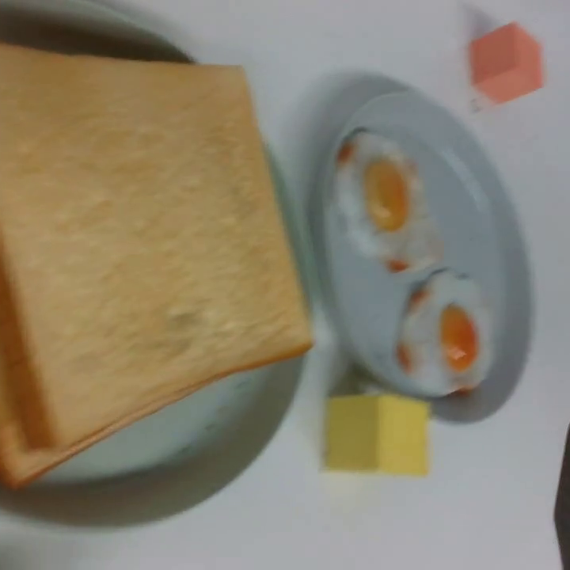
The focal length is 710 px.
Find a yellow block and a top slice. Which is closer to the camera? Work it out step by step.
Yellow block: pixel (378, 424), depth ≈ 31.3 cm
Top slice: pixel (103, 149), depth ≈ 22.1 cm
Depths: 22.1 < 31.3
Answer: top slice
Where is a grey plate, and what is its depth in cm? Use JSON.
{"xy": [381, 105], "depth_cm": 39.3}
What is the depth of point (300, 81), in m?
0.36
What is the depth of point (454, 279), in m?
0.42
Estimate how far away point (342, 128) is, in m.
0.36
